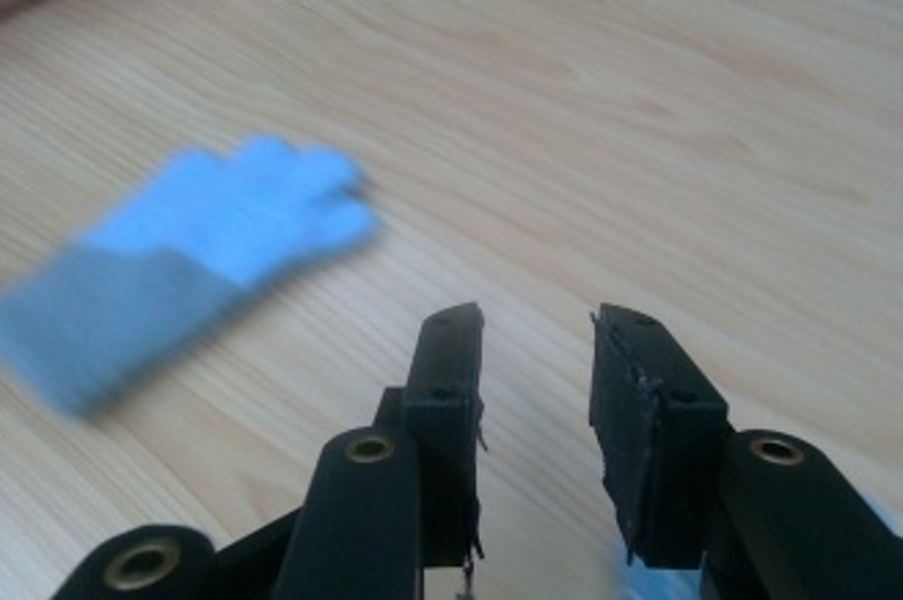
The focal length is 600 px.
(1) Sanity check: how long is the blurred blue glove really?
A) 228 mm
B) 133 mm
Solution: B
